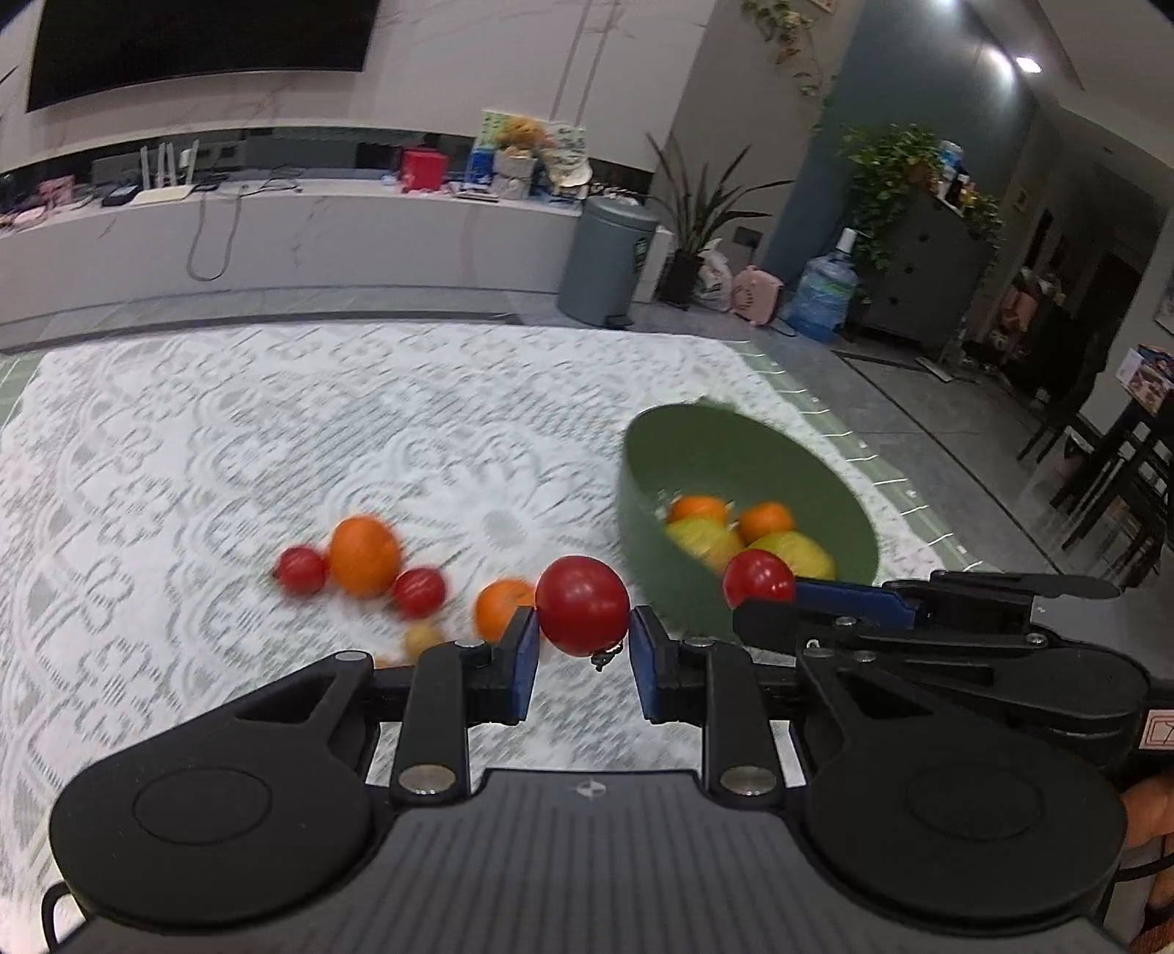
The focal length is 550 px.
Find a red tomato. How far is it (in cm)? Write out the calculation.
Pixel: (580, 601)
Edges: (582, 556), (582, 656)
Size in pixels = 656 - 556 = 100 px
Actual size: about 2.8 cm
Distance = focal length * actual size / size in pixels = 550 * 2.8 / 100 = 15.4 cm
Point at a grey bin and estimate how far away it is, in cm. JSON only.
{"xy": [613, 233], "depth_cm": 158.6}
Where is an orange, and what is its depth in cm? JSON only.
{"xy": [365, 551], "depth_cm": 28.7}
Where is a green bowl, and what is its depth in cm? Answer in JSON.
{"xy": [679, 448], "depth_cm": 43.4}
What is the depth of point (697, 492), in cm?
45.9
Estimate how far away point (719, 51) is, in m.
1.642
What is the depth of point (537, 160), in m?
1.703
